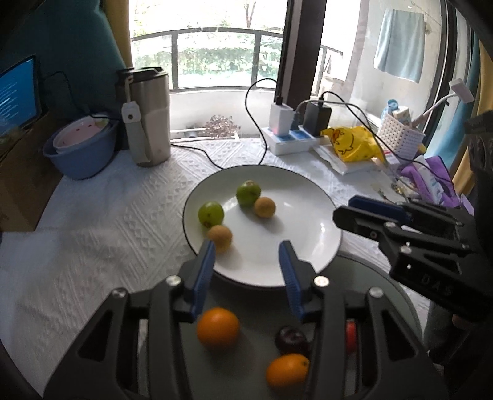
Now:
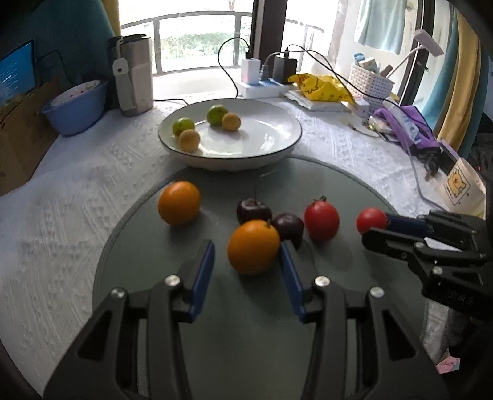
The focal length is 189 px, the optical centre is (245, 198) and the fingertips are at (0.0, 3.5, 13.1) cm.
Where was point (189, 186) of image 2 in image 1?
[227, 316]
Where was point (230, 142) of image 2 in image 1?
[264, 236]
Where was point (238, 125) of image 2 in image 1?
[273, 211]
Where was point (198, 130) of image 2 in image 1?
[227, 218]
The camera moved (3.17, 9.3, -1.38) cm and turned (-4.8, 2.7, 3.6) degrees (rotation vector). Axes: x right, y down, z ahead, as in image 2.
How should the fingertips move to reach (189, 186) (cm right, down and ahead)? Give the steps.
Same point in image 1: (227, 316)
Lens distortion: too large to triangulate
Depth by eye ~ 14.4 cm
Right of the camera = (x - centre x) * depth / focal length = (189 - 245) * 14.4 / 189 = -4.3 cm
Down from the camera = (y - centre y) * depth / focal length = (186 - 198) * 14.4 / 189 = -0.9 cm
Offset = (right, down, depth) - fingertips = (-4.3, -0.9, 14.4) - (0.0, 3.5, 13.1) = (-4.3, -4.4, 1.3) cm
Between the fingers? no
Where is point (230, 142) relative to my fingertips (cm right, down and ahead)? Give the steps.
Same point in image 1: (264, 236)
Lens distortion: small
Without the rotation = (264, 236) rotated by (4.8, -2.7, -3.6) degrees = (257, 219)
Disparity in y = 219 - 142 = 77 px
Pixels from centre = 219 - 198 = 21 px
Depth = (focal length * move down - pixels from centre * move ahead) / disparity = (189 * 9.3 - 21 * (-1.38)) / 77 = (1757.7 - (-28.98)) / 77 = 1786.68 / 77 = 23.2 cm
Right of the camera ~ -1.9 cm
Down from the camera ~ -7.1 cm
Offset = (right, down, depth) - fingertips = (-1.9, -7.1, 23.2) - (0.0, 3.5, 13.1) = (-1.9, -10.6, 10.1) cm
Between the fingers? no
